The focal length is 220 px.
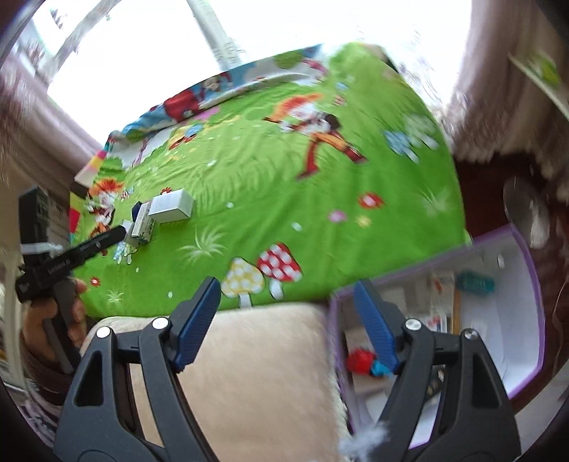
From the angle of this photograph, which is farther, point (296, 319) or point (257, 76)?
point (257, 76)

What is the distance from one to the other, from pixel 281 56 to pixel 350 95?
0.320 m

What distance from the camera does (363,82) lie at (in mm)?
342

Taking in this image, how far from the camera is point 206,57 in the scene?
1.831ft

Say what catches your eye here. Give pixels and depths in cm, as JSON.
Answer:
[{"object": "green sheet", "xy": [319, 227], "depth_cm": 28.8}]

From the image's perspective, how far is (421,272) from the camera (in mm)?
244

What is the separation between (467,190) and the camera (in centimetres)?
81.8

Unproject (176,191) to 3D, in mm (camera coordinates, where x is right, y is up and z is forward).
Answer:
(-196, 52, 351)

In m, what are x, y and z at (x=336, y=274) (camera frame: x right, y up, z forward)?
(0.058, -0.063, 0.253)

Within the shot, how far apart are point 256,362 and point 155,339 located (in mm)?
147

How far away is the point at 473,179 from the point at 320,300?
1140mm

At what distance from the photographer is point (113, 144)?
1.811ft

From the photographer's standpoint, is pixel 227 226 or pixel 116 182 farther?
pixel 116 182

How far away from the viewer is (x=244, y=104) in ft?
1.642

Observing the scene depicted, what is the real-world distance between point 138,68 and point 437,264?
3.181ft

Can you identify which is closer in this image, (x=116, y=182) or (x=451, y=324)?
(x=451, y=324)

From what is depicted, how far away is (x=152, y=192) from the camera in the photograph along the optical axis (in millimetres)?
438

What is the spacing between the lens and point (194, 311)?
0.266ft
